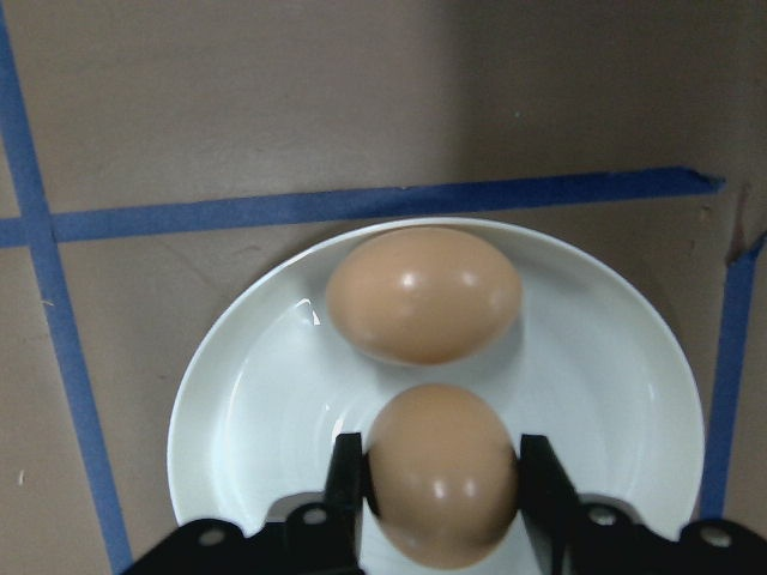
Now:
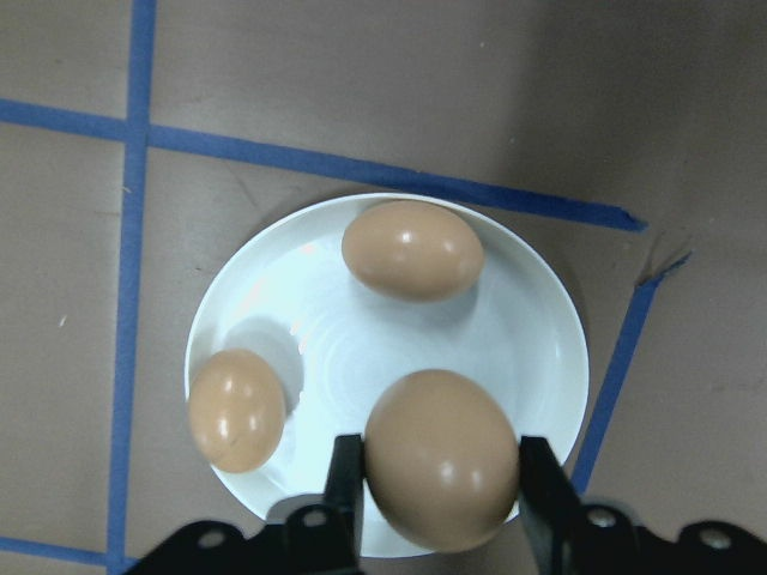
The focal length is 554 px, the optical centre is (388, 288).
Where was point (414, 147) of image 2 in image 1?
[390, 158]
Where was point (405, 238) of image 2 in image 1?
[407, 282]
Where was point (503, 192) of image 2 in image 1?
[522, 185]
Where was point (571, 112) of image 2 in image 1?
[587, 56]
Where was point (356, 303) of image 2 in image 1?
[368, 374]
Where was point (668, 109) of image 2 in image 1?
[718, 18]
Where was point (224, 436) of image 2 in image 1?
out of view
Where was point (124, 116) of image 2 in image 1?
[17, 214]
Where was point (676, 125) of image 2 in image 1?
[735, 36]
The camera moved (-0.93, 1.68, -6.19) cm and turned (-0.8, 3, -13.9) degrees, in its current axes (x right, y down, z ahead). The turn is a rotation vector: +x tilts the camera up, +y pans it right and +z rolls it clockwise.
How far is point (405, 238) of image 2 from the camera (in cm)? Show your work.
In image 1: (407, 282)
Lens distortion: small
Corrected for the turn = (407, 282) rotated by (0.8, -3, 13.9) degrees = (380, 276)
Disparity in y = 276 − 238 = 38 px
Pixels from centre = 276 − 288 = -12 px
Depth = (focal length × move down − pixels from centre × move ahead) / disparity = (554 × 1.68 − (-12) × (-6.19)) / 38 = (930.72 − 74.28) / 38 = 856.44 / 38 = 22.5 cm
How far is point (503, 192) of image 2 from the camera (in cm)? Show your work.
In image 1: (522, 185)
Lens distortion: small
Corrected for the turn = (522, 185) rotated by (0.8, -3, 13.9) degrees = (514, 210)
Disparity in y = 210 − 192 = 18 px
Pixels from centre = 210 − 288 = -78 px
Depth = (focal length × move down − pixels from centre × move ahead) / disparity = (554 × 1.68 − (-78) × (-6.19)) / 18 = (930.72 − 482.82) / 18 = 447.9 / 18 = 24.9 cm
